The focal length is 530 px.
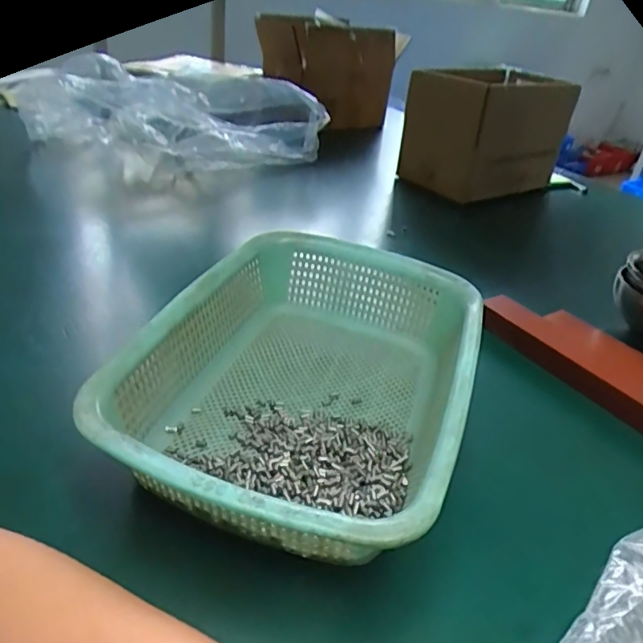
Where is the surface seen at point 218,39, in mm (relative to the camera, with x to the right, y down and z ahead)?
(-266, -727, 1359)

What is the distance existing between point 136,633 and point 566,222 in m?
1.056

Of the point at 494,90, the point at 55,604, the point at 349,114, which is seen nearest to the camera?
the point at 55,604

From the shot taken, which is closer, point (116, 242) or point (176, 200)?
point (176, 200)

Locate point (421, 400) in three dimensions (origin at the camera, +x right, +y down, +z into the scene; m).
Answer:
(0.083, 0.066, 0.437)

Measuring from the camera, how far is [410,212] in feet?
2.955

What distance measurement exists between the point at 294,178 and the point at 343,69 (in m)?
0.291

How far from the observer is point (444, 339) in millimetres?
460

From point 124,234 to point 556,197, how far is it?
2.770 ft

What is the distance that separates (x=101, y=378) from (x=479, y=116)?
0.728m

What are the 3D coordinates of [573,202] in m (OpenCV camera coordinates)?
(0.498, -0.235, 1.040)

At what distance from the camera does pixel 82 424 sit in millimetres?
288

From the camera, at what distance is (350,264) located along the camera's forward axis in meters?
0.500

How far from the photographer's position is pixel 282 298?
52.3 cm

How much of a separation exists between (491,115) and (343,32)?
482 mm

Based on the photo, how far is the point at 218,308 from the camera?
1.466ft

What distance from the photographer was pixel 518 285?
107.7cm

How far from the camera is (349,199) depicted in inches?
48.92

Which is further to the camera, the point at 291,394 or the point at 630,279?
the point at 630,279

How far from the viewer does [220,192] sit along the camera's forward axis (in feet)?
3.278

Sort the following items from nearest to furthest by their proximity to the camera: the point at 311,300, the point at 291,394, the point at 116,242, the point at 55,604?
the point at 55,604 < the point at 291,394 < the point at 311,300 < the point at 116,242

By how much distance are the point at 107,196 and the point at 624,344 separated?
846 mm

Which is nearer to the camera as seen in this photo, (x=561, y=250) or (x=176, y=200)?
(x=176, y=200)
